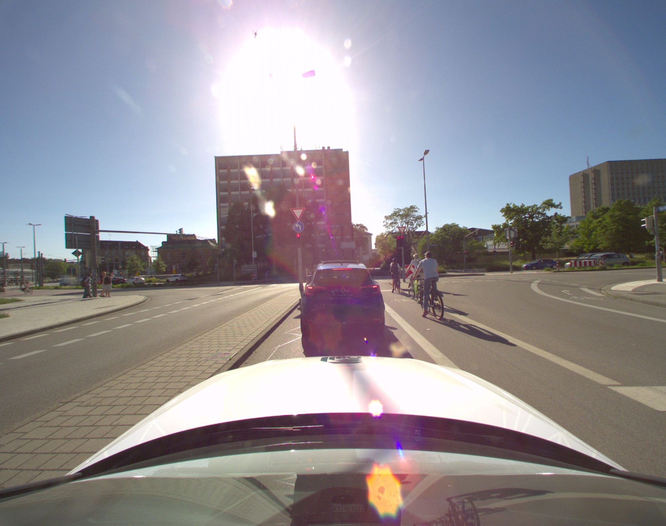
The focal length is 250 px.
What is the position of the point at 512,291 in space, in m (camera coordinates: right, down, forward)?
(8.19, 1.37, 11.67)

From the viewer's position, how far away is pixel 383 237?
258 ft

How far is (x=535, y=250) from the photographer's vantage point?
47.7 m

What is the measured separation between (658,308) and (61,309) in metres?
23.7

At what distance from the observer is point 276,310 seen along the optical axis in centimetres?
770

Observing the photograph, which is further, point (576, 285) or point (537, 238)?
point (537, 238)

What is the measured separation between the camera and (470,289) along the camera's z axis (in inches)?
499

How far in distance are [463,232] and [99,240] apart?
45.0 meters

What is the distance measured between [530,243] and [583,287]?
1468 inches

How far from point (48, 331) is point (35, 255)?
7986cm

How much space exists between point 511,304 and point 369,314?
6395 millimetres

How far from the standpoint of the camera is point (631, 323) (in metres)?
5.74

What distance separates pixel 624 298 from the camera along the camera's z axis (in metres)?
9.06

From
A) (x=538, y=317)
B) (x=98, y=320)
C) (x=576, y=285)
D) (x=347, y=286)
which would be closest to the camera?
(x=347, y=286)

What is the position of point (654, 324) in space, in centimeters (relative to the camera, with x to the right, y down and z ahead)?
(715, 140, 561)

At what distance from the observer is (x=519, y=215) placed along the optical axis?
153ft

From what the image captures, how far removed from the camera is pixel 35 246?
5786 cm

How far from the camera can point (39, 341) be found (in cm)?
597

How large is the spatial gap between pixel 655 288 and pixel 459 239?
31.9 metres

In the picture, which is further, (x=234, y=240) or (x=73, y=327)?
(x=234, y=240)

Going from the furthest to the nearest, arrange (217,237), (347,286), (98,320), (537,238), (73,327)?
(217,237), (537,238), (98,320), (73,327), (347,286)

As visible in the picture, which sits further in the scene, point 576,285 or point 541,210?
point 541,210

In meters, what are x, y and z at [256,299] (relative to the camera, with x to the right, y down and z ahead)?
(-3.75, 1.73, 11.46)
